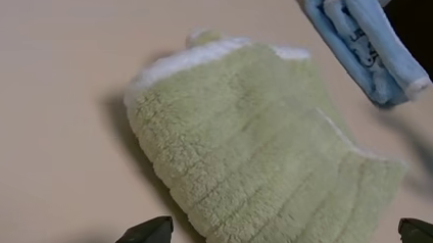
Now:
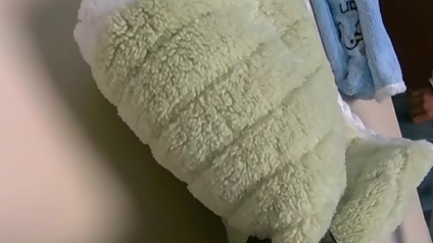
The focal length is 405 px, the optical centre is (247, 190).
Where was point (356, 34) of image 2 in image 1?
[371, 53]
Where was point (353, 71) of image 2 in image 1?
[379, 82]
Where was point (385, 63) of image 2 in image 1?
[403, 67]
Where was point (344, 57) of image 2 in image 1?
[367, 74]
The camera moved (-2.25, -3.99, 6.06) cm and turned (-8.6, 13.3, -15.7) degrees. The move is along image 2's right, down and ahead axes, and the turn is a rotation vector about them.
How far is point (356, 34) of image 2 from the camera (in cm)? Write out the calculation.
Same point in image 1: (371, 53)
Lens distortion: small
Corrected for the turn = (371, 53) rotated by (8.6, -13.3, 15.7) degrees = (319, 18)
Parallax in x = 319 - 356 = -37 px
Pixels from centre = 319 - 247 = 72 px
Depth = (focal length * move right - pixels from centre * move ahead) / parallax = (405 * (-2.25) - 72 * 6.06) / (-37) = (-911.25 - 436.32) / (-37) = -1347.57 / (-37) = 36.4 cm
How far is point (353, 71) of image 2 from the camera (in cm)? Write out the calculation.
Same point in image 1: (379, 82)
Lens distortion: small
Corrected for the turn = (379, 82) rotated by (8.6, -13.3, 15.7) degrees = (317, 50)
Parallax in x = 317 - 353 = -36 px
Pixels from centre = 317 - 247 = 70 px
Depth = (focal length * move right - pixels from centre * move ahead) / parallax = (405 * (-2.25) - 70 * 6.06) / (-36) = (-911.25 - 424.2) / (-36) = -1335.45 / (-36) = 37.1 cm
